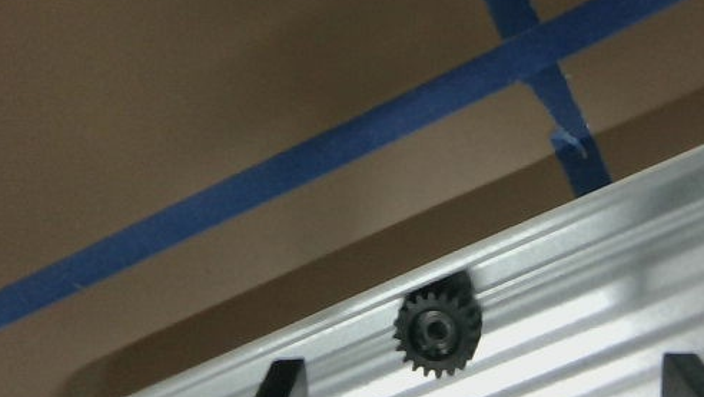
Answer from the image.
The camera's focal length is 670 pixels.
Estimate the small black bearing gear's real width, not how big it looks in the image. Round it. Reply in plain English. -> Around 1 inch, I'd say.
